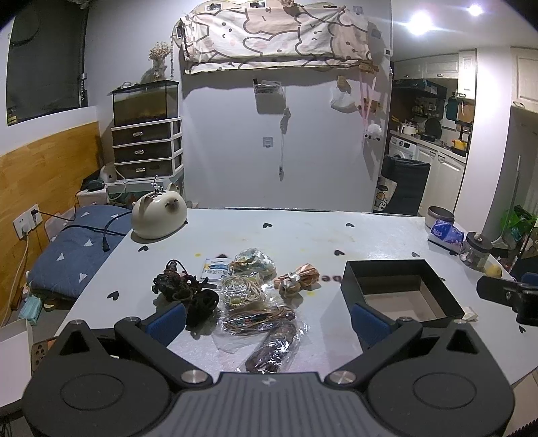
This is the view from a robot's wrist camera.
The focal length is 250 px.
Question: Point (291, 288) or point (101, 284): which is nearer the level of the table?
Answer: Point (101, 284) is lower.

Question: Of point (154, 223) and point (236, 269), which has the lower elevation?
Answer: It's point (236, 269).

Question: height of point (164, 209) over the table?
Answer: Its height is 0.076 metres.

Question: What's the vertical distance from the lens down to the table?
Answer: It's 0.345 metres up.

